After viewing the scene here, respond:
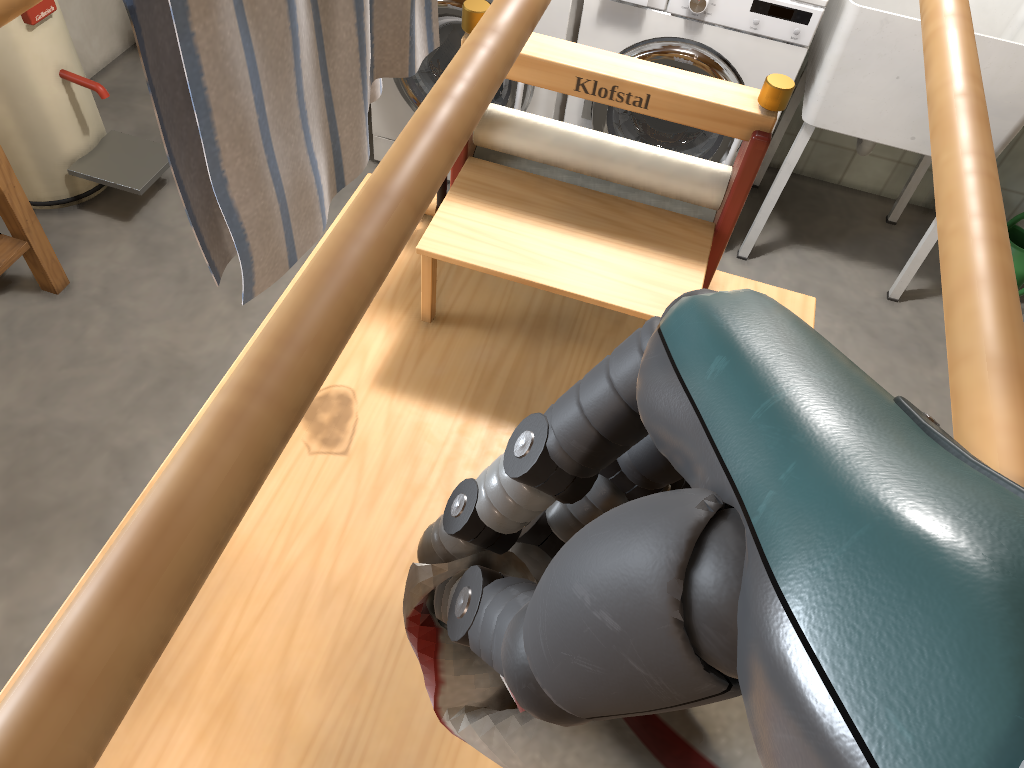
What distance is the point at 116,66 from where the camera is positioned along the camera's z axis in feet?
9.349

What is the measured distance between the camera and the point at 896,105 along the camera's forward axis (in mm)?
1996

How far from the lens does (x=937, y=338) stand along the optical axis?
2397 millimetres

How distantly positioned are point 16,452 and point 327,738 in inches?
59.51

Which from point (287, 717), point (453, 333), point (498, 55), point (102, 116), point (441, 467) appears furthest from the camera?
point (102, 116)

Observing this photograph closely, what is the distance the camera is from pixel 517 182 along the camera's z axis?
41.13 inches

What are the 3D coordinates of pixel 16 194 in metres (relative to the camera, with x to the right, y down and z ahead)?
(-1.242, -0.475, 1.906)

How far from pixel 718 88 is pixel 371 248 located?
82.7 cm

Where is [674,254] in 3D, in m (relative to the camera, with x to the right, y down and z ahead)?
(0.211, -0.168, 0.986)

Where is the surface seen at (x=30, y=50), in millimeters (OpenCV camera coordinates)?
(-1274, -882, 2011)

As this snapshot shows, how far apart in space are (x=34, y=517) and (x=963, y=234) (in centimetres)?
197.2

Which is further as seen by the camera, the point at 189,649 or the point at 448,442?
the point at 448,442

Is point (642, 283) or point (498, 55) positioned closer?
point (498, 55)

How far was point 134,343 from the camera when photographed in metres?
2.075

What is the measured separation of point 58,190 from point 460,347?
74.22 inches

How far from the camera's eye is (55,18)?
2.055 metres

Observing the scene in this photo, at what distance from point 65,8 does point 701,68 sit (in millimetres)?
2146

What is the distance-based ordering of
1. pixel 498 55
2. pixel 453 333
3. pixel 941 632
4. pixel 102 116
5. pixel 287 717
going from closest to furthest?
pixel 941 632 → pixel 498 55 → pixel 287 717 → pixel 453 333 → pixel 102 116

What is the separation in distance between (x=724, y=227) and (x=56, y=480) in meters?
1.637

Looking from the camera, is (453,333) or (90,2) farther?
(90,2)

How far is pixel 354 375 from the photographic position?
1011 millimetres

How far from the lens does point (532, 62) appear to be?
3.093ft

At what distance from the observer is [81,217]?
2348 millimetres
